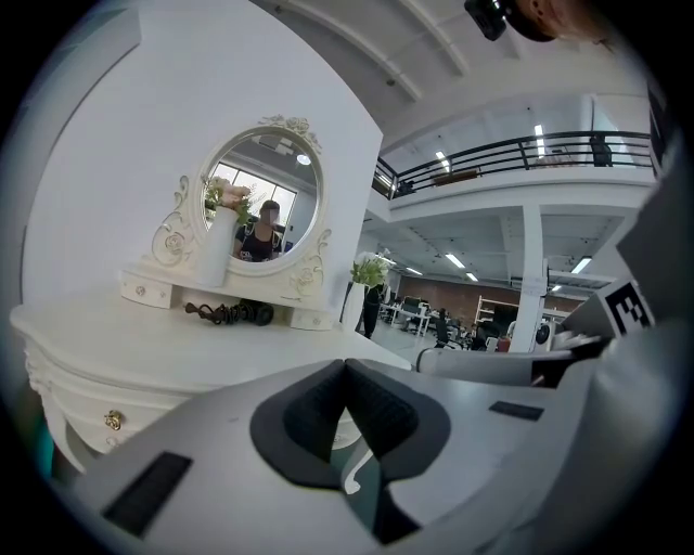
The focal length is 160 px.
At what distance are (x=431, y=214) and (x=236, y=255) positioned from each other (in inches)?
108.01

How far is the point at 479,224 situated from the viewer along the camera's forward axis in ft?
7.62

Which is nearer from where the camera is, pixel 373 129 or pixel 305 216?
pixel 305 216

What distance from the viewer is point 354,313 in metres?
0.64

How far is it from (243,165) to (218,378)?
691 millimetres

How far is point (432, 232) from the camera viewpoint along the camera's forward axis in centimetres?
336.5

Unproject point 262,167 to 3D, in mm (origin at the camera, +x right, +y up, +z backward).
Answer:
(-328, 428, -549)

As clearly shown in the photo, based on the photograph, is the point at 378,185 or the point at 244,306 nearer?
the point at 244,306

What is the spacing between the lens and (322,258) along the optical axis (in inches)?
27.26

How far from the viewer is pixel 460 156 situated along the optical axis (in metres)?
2.21

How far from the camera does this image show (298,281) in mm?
641

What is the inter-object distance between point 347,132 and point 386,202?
256.1cm

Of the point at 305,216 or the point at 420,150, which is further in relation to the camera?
the point at 420,150

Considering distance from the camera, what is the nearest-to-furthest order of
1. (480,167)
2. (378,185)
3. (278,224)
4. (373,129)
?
1. (278,224)
2. (373,129)
3. (480,167)
4. (378,185)

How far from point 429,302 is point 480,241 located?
2609mm

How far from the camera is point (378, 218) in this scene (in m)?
3.03

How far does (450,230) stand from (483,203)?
1288 millimetres

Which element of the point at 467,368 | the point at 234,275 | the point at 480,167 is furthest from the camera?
the point at 480,167

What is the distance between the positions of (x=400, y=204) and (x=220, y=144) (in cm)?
301.5

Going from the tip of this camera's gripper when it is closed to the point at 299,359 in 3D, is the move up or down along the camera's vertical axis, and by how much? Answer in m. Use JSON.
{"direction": "down", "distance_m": 0.148}

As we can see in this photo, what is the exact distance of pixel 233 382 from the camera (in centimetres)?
20.2

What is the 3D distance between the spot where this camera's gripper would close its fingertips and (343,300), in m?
0.74

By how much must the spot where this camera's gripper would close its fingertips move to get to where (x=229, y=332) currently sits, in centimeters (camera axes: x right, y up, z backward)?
(-30.4, -9.8, -24.6)

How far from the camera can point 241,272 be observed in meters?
0.51

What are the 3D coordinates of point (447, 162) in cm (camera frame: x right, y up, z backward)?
(202.6, 220.2, -252.7)

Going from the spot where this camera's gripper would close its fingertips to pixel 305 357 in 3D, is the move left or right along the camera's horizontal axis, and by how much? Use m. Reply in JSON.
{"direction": "left", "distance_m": 0.103}

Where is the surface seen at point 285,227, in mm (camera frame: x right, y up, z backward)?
(-240, 190, -632)
